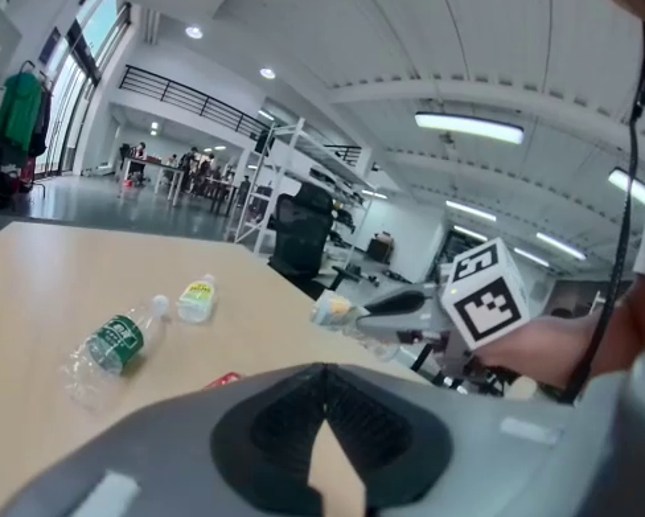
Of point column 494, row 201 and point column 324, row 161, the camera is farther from point column 494, row 201.
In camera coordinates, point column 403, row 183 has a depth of 4.68 metres.
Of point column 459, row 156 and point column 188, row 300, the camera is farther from point column 459, row 156.
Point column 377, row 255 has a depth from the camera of 5.45 metres.
